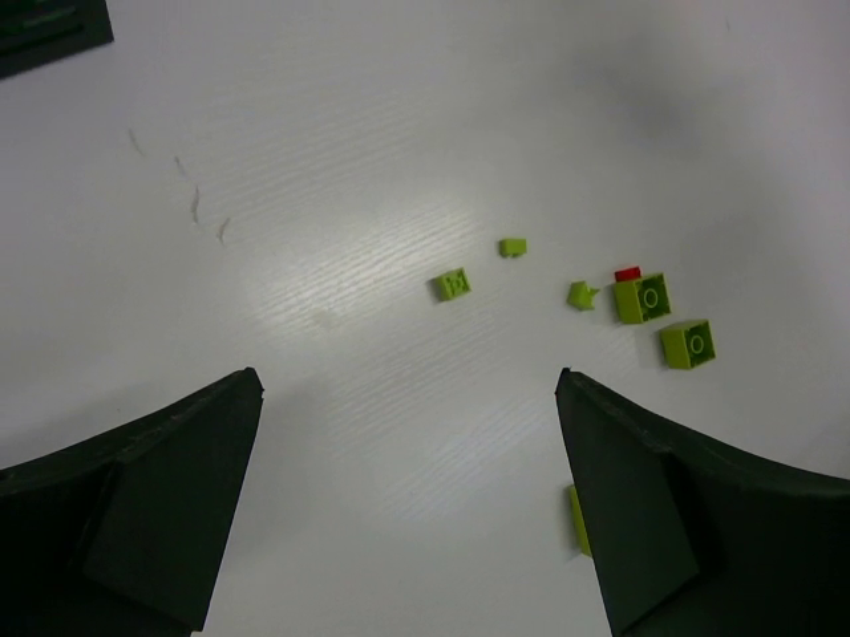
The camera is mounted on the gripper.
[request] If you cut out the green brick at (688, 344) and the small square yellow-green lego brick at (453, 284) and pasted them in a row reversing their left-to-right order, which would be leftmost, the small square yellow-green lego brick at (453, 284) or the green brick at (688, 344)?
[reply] the green brick
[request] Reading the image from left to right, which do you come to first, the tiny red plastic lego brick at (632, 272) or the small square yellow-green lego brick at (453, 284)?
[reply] the small square yellow-green lego brick
